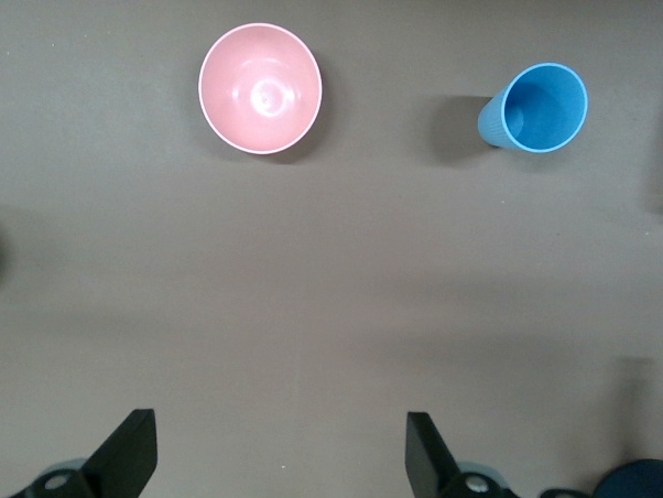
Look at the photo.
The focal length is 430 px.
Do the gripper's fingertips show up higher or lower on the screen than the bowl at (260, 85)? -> Lower
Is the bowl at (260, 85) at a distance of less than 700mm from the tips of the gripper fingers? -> Yes
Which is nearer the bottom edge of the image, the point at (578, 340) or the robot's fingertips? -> The robot's fingertips
